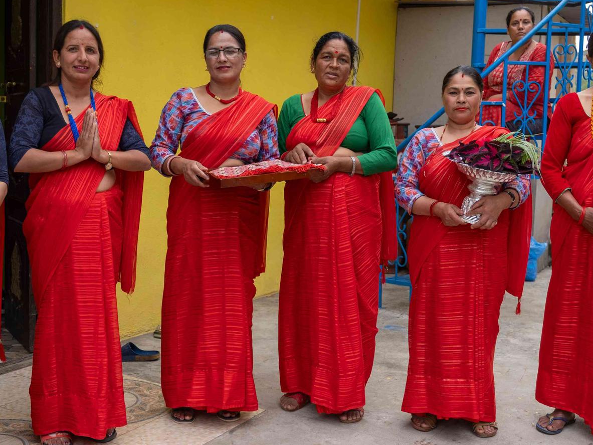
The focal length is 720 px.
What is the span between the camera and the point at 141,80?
5.12 meters

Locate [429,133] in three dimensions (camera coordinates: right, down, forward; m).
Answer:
(0.66, -0.44, 3.63)

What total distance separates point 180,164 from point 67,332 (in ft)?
2.99

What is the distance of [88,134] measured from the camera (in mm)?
3032

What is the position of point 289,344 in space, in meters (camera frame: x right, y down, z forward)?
(-0.04, 0.64, 3.77)

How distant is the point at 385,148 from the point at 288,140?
497mm

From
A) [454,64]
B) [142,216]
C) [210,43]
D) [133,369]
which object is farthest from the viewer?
[454,64]

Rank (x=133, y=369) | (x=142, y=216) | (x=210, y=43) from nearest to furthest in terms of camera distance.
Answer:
(x=210, y=43) → (x=133, y=369) → (x=142, y=216)

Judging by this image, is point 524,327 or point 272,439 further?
point 524,327

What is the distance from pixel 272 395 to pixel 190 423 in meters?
0.62

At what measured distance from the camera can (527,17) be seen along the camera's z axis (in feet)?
20.8

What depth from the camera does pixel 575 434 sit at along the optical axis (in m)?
3.69

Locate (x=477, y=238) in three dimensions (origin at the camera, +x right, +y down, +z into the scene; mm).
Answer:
(854, 75, 3475)

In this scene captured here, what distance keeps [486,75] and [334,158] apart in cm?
329

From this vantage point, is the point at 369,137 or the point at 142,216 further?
the point at 142,216

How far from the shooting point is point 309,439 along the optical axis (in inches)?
136

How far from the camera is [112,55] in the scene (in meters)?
4.84

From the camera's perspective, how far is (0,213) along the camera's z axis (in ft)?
10.2

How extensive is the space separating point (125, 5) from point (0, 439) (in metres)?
3.01

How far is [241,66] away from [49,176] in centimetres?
107

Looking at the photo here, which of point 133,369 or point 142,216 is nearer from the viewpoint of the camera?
point 133,369

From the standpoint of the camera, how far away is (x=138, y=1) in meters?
5.00

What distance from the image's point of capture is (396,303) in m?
6.77
